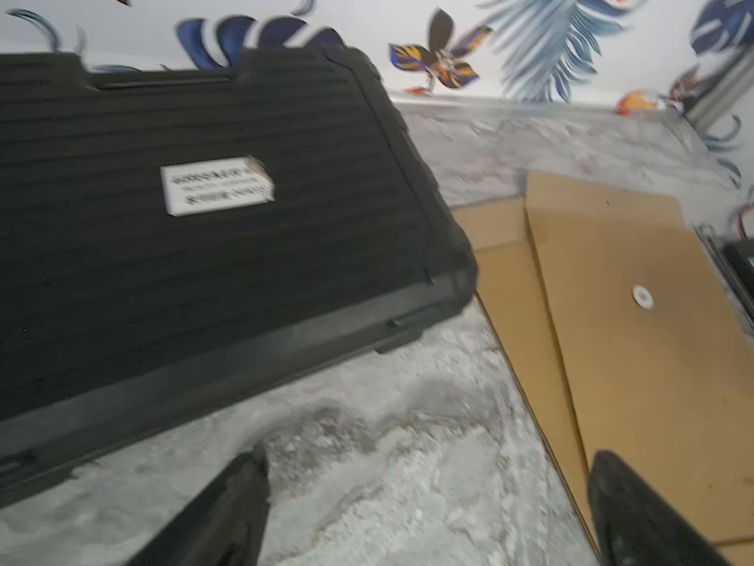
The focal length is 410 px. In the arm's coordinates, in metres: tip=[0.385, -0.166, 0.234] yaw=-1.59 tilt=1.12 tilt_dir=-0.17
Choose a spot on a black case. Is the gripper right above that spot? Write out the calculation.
Black case: pixel (58, 318)
Going straight down, the gripper lands at: (327, 536)
Offset right in the picture ≈ -0.158 m
Offset up in the picture ≈ 0.082 m
Picture right, in the arm's axes = (cos(yaw), sin(yaw)) = (cos(-1.59), sin(-1.59)) = (-0.019, -1.000)
Picture up, in the arm's axes = (-sin(yaw), cos(yaw)) = (1.000, -0.019)
Move = offset right · picture right + offset up · picture up = -0.158 · (-0.019, -1.000) + 0.082 · (1.000, -0.019) = (0.085, 0.156) m
Target = tip + move = (0.385, -0.166) + (0.085, 0.156) = (0.470, -0.010) m
Distance to move = √(0.085² + 0.156²) = 0.178 m
Lined up (within 0.02 m)? 0.178 ≥ 0.02, so no
